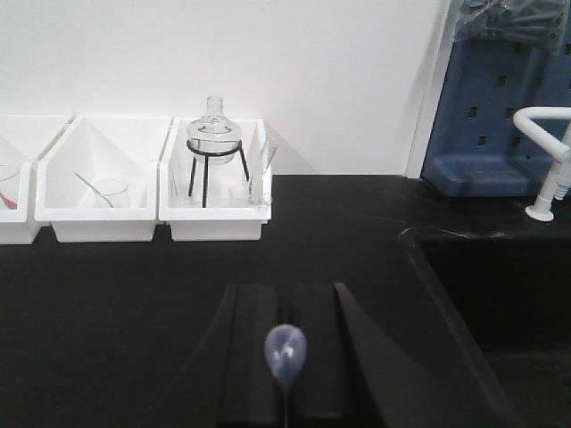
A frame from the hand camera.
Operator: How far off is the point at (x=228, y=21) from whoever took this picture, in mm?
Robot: 686 millimetres
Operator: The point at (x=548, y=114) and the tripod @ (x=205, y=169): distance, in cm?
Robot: 54.9 centimetres
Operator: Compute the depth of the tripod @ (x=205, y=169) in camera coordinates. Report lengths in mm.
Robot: 625 millimetres
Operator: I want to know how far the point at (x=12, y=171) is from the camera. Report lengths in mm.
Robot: 673 millimetres
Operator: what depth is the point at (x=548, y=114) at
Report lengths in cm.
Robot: 71.2 centimetres
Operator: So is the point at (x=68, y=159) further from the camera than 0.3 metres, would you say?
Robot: yes
